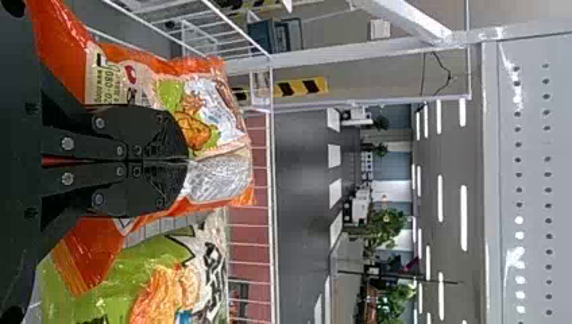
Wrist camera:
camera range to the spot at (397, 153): 10.75 metres
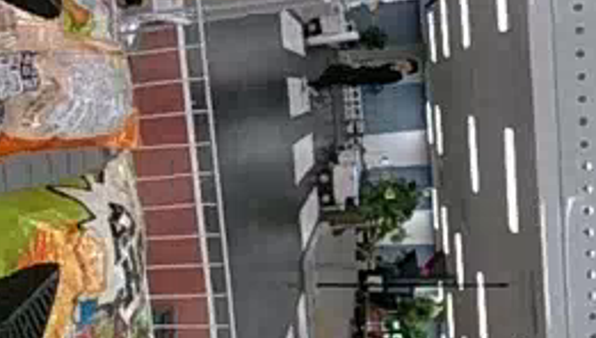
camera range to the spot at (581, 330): 0.40 metres
